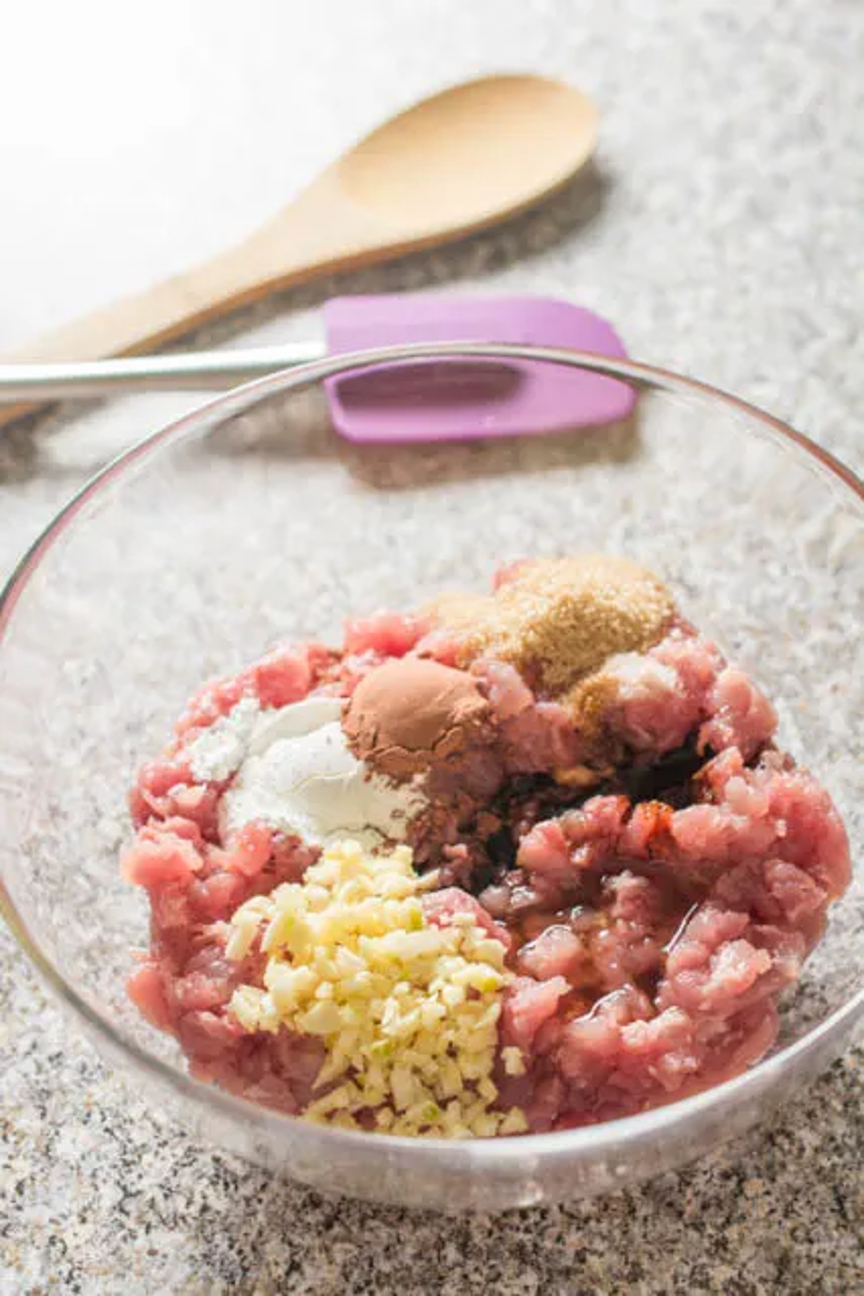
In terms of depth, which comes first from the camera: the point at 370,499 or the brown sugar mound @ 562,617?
the brown sugar mound @ 562,617
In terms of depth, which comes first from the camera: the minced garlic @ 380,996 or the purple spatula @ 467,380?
the minced garlic
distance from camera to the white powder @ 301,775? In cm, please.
55.1 centimeters
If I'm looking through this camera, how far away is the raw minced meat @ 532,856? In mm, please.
543 millimeters
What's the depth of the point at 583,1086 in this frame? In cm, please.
51.3 centimeters
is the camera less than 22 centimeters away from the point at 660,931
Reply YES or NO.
NO
